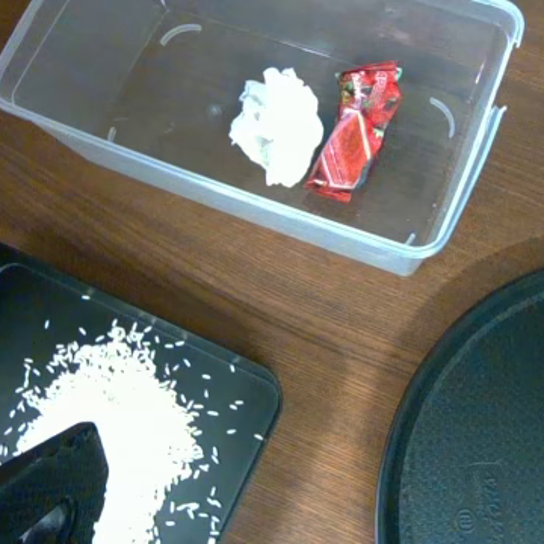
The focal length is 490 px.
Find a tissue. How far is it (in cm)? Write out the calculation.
Pixel: (277, 126)
Opposite edges: (246, 154), (315, 96)
Apparent size = sqrt((315 - 246)**2 + (154 - 96)**2) = 90 px
Physical size ~ 6.9 cm
Depth = focal length * physical size / apparent size = 490 * 6.9 / 90 = 37.6 cm
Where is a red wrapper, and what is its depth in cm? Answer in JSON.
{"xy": [370, 92], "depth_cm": 38.4}
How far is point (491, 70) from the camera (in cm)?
33.1
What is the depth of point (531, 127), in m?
0.41
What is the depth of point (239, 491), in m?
0.34
